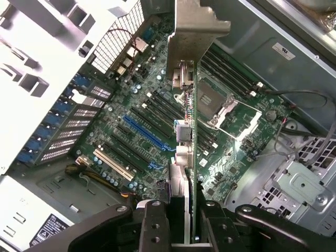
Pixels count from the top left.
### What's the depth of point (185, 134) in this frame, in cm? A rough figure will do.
Approximately 13 centimeters.

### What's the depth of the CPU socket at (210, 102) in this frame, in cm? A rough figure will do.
Approximately 38 centimeters.

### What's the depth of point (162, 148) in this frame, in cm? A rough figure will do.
Approximately 37 centimeters.

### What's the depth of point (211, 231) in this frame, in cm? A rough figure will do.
Approximately 8 centimeters.

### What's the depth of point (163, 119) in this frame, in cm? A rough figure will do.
Approximately 38 centimeters.

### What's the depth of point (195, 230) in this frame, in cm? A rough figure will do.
Approximately 11 centimeters.

